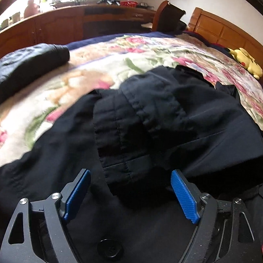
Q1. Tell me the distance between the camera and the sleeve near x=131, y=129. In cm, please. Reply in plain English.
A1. Its depth is about 10 cm.

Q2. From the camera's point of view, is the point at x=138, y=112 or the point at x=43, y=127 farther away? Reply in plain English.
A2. The point at x=43, y=127, it's more distant.

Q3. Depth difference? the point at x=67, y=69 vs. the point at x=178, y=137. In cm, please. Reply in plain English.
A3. The point at x=67, y=69 is 14 cm farther back.

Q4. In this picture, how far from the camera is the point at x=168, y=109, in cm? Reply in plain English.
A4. It's 11 cm away.

